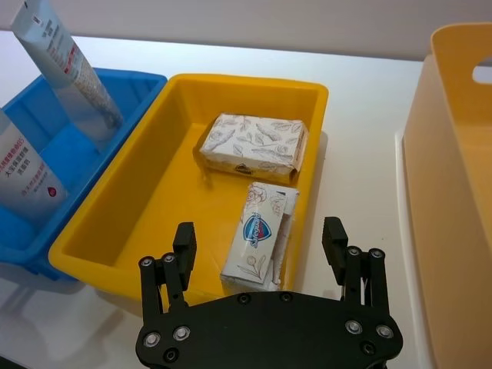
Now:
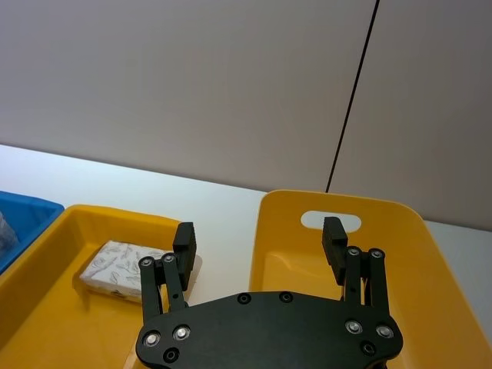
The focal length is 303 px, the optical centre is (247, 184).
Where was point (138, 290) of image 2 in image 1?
[269, 162]
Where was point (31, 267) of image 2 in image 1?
[148, 140]
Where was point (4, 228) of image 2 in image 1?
[110, 103]
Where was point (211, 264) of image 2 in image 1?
[338, 140]
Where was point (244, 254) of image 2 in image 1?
[378, 129]
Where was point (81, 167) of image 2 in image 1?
[166, 50]
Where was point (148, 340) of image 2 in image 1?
on the gripper
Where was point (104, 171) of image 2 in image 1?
[192, 51]
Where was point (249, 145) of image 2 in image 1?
out of view
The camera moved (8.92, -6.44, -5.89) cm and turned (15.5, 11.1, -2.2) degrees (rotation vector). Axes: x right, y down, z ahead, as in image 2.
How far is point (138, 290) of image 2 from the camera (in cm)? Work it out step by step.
In image 1: (269, 162)
Lens distortion: small
Without the rotation = (269, 162) rotated by (-15.5, -11.1, 2.2) degrees = (209, 245)
Disparity in x = 209 − 138 = 71 px
Pixels from centre = 209 − 247 = -38 px
Depth = (focal length × move right − pixels from centre × move ahead) ÷ disparity = (303 × 8.92 − (-38) × (-5.89)) ÷ 71 = (2702.76 − 223.82) ÷ 71 = 2478.94 ÷ 71 = 34.9 cm
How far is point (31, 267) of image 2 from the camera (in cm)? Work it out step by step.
In image 1: (148, 140)
Lens distortion: small
Without the rotation = (148, 140) rotated by (-15.5, -11.1, 2.2) degrees = (78, 217)
Disparity in y = 217 − 267 = -50 px
Pixels from centre = 217 − 184 = 33 px
Depth = (focal length × move down − pixels from centre × move ahead) ÷ disparity = (303 × (-6.44) − 33 × (-5.89)) ÷ (-50) = (-1951.32 − (-194.37)) ÷ (-50) = -1756.95 ÷ (-50) = 35.1 cm
